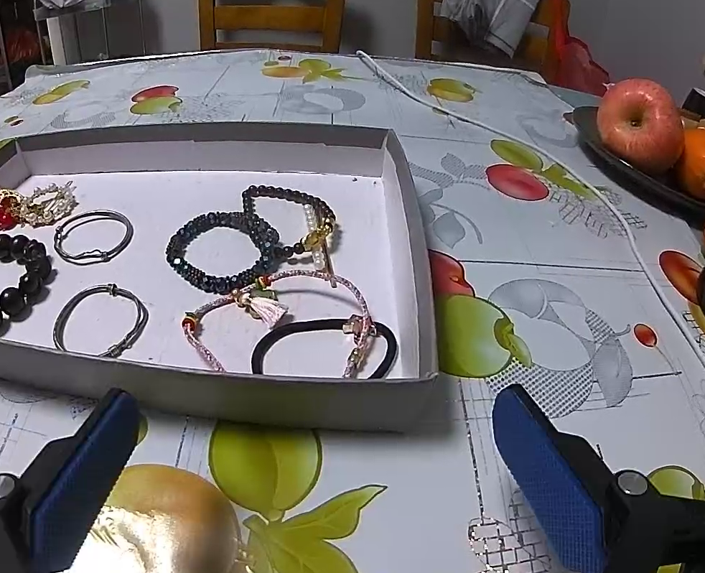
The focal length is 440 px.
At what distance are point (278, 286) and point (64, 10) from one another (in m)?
1.223

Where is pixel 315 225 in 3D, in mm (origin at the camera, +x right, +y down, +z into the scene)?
(-21, -34, 246)

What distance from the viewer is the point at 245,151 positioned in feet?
0.919

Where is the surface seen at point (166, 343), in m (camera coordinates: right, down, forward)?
(-0.081, 0.025, 0.179)

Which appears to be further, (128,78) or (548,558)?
(128,78)

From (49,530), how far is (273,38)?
4.142ft

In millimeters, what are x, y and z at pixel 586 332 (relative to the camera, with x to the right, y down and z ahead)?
(123, 25, 208)

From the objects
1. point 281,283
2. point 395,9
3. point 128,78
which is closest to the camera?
point 281,283

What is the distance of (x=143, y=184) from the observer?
27.2cm

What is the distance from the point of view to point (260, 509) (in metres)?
0.134

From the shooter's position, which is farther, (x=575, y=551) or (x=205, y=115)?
(x=205, y=115)

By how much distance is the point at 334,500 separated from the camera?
14.0 centimetres

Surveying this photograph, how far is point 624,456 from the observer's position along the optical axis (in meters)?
0.155

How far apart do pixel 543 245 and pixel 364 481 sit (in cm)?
19.0

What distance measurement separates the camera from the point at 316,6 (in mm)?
1021

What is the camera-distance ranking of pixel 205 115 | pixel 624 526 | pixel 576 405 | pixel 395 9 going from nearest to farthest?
pixel 624 526, pixel 576 405, pixel 205 115, pixel 395 9

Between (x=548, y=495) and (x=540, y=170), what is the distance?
0.318m

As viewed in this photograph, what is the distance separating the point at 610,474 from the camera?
7.5cm

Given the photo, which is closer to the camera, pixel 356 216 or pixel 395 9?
pixel 356 216

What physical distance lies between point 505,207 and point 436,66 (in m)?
0.353

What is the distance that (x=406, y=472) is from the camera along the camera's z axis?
0.150 meters

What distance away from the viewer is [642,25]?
34.72 inches

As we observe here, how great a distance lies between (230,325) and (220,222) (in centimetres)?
7.7
